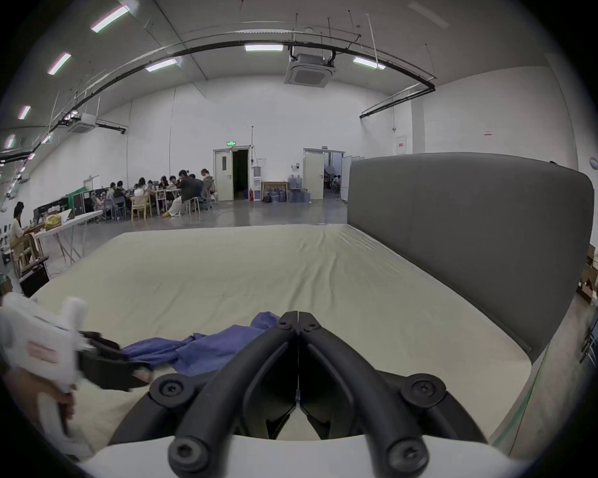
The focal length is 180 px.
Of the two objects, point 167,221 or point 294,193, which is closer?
point 167,221

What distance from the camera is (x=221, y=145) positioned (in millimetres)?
6080

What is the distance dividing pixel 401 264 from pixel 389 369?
1.809 ft

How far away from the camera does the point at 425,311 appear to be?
0.443 m

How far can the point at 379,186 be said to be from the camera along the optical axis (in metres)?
0.970

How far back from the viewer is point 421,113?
17.790 feet

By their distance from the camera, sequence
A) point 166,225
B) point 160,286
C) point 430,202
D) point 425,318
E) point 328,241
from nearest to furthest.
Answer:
point 425,318, point 160,286, point 430,202, point 328,241, point 166,225

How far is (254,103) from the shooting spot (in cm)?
572.6

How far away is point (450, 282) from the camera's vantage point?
1.721 ft

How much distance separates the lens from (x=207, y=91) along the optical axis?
16.785 feet

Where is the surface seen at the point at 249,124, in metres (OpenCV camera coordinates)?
(-1.912, -4.401, 6.007)

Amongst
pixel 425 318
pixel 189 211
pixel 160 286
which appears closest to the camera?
pixel 425 318

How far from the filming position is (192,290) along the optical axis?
0.532 metres

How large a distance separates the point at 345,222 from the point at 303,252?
3.302 meters

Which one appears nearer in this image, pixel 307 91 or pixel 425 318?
pixel 425 318

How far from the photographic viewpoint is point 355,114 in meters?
6.455

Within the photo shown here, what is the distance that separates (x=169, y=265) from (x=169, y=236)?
52.2 centimetres

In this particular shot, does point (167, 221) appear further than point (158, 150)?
No

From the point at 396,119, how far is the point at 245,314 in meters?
9.485

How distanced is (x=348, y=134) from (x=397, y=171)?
739.3 cm

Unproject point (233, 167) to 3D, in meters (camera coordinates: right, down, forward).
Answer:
(-2.631, -2.873, 6.702)

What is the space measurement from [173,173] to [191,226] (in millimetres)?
4622

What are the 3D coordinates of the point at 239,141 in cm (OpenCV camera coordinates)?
(-227.0, -375.3, 617.4)
